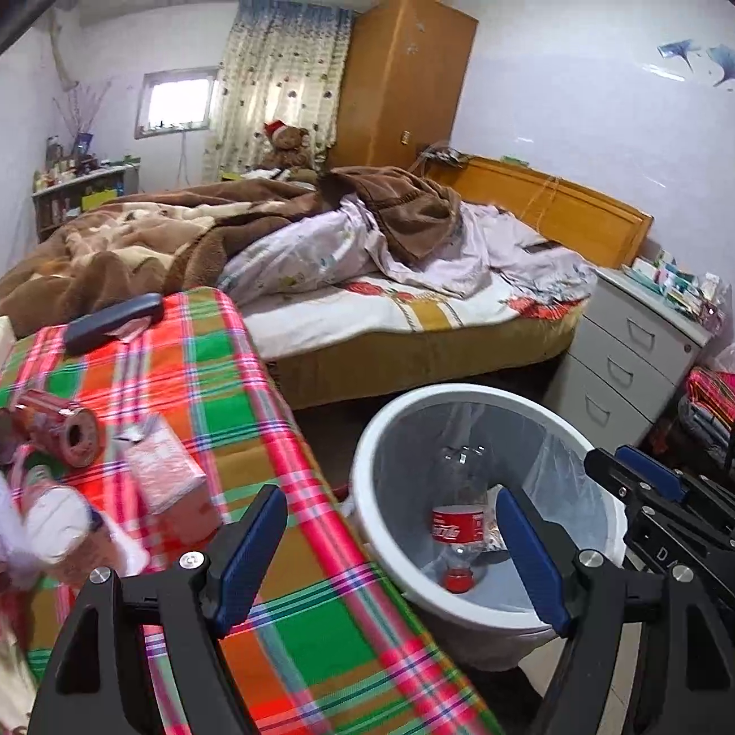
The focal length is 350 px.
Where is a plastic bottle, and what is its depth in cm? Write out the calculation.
Position in the image: (462, 475)
Endpoints: (431, 517), (483, 521)
Span in the image = sqrt((483 - 431)**2 + (521 - 517)**2) = 52 px
Physical span ~ 5.2 cm
Depth = focal length * physical span / span in the image = 350 * 5.2 / 52 = 35.0 cm
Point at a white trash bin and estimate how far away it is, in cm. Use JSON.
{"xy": [490, 626], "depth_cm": 16.6}
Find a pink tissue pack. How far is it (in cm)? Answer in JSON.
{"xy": [170, 478], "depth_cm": 15.5}
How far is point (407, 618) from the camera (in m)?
0.172
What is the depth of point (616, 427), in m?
0.903
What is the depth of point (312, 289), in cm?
71.2
